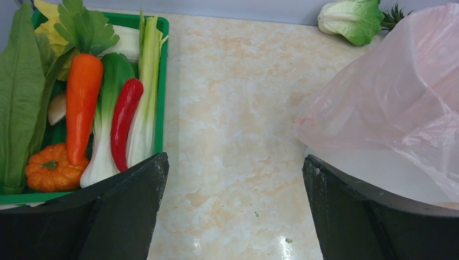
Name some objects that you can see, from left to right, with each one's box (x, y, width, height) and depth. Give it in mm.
1. green tray: [0, 10, 169, 195], 386 mm
2. green leafy lettuce: [0, 3, 73, 191], 325 mm
3. orange pumpkin: [25, 142, 64, 50], 326 mm
4. brown mushroom: [48, 92, 19, 34], 360 mm
5. orange carrot: [66, 53, 37, 113], 351 mm
6. green bok choy: [80, 53, 55, 135], 385 mm
7. red chili pepper: [110, 78, 34, 94], 365 mm
8. pink plastic bag: [294, 3, 165, 200], 218 mm
9. green cabbage: [318, 0, 66, 46], 599 mm
10. pineapple: [381, 3, 31, 28], 653 mm

